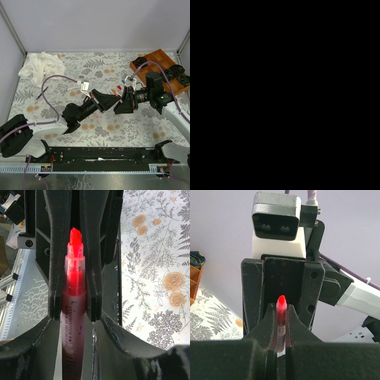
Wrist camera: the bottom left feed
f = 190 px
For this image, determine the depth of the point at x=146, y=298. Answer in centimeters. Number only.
40.4
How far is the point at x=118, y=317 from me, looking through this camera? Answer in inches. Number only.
16.7
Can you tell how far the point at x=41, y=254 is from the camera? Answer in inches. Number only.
5.4
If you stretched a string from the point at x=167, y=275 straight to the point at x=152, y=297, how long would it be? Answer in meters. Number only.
0.055
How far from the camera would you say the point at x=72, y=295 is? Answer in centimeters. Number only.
7.8
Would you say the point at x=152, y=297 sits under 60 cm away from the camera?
yes
